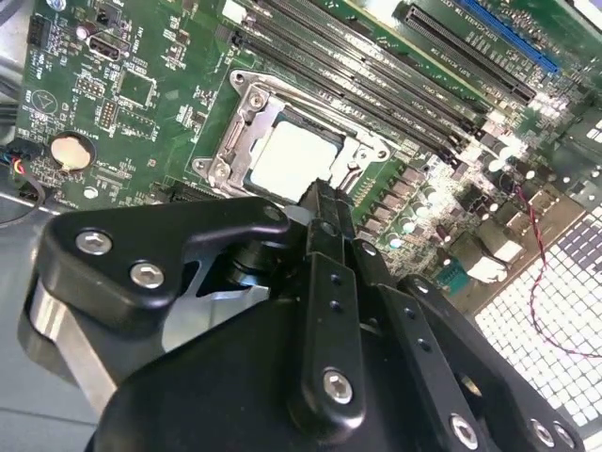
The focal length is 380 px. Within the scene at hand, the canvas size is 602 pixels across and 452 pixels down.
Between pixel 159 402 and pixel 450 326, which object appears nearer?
pixel 159 402

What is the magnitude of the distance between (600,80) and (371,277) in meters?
0.155

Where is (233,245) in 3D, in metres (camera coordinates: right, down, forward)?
(-0.018, 0.006, 0.103)

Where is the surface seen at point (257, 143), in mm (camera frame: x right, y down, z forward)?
(-23, -45, 209)

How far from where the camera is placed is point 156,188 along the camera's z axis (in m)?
0.227

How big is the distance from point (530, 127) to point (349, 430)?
0.232 metres

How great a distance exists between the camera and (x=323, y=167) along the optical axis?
22.1 centimetres

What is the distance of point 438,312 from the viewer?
106 millimetres

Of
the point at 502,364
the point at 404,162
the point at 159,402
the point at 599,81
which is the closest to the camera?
the point at 159,402

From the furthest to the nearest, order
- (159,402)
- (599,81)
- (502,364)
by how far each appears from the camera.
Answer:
1. (599,81)
2. (502,364)
3. (159,402)

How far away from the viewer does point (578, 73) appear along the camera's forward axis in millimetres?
180

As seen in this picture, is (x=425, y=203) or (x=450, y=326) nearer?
(x=450, y=326)

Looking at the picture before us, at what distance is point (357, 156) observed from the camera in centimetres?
22.0

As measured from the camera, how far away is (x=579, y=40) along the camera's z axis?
0.142 m

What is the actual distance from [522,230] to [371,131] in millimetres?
127

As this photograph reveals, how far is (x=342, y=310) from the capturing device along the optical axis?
8.2cm

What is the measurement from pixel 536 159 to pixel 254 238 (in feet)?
0.718

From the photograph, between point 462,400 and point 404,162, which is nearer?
point 462,400

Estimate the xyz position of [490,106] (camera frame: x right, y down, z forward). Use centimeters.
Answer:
(11.0, -6.7, 21.2)

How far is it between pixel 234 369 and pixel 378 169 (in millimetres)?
188

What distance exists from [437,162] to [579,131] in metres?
0.084

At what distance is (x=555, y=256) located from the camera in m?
0.228

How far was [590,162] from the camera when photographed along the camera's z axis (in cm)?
21.8
